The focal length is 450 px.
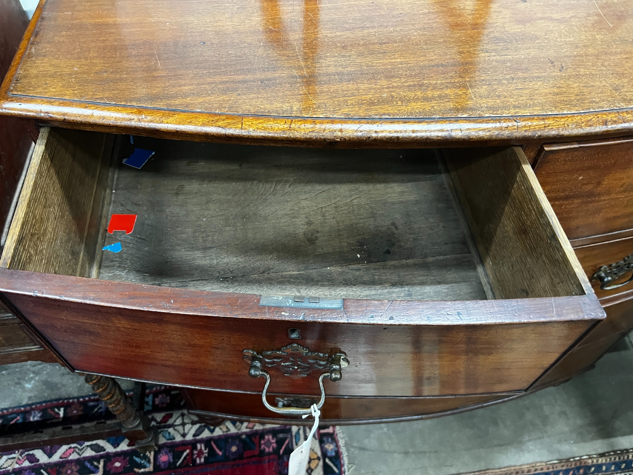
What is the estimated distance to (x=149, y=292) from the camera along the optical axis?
1.33 ft

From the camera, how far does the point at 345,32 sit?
1.96 feet

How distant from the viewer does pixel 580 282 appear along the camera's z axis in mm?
445

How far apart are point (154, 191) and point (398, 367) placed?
49cm

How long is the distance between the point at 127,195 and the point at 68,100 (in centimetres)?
25

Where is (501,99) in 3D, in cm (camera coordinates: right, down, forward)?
(21, -15, 51)

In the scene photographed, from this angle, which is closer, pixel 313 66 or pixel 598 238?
pixel 313 66

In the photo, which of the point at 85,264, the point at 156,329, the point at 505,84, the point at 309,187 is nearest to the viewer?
the point at 156,329

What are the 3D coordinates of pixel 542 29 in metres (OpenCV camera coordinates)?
(0.30, -0.27, 0.60)

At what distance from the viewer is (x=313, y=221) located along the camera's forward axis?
0.73 metres

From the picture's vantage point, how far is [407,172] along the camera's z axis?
2.65ft

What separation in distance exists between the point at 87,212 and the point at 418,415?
71 cm

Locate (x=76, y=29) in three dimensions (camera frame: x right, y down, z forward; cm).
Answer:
(-32, -27, 60)

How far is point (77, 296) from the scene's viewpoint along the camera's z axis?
15.8 inches

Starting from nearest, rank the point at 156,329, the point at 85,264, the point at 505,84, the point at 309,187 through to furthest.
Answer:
1. the point at 156,329
2. the point at 505,84
3. the point at 85,264
4. the point at 309,187

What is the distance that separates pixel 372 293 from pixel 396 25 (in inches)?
14.5

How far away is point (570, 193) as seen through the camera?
59 centimetres

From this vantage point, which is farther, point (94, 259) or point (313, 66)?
point (94, 259)

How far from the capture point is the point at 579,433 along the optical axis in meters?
0.99

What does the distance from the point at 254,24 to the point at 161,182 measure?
12.0 inches

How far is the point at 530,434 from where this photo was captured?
3.24ft

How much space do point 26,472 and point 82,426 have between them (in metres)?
0.18
